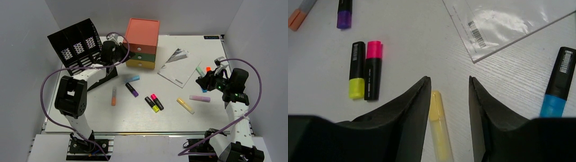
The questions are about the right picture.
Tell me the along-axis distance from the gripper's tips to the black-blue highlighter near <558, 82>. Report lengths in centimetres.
Something like 6.9 centimetres.
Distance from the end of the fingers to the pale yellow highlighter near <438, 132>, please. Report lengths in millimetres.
The pale yellow highlighter near <438, 132> is 177 millimetres away.
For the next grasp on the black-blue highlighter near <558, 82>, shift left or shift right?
Right, that's it.
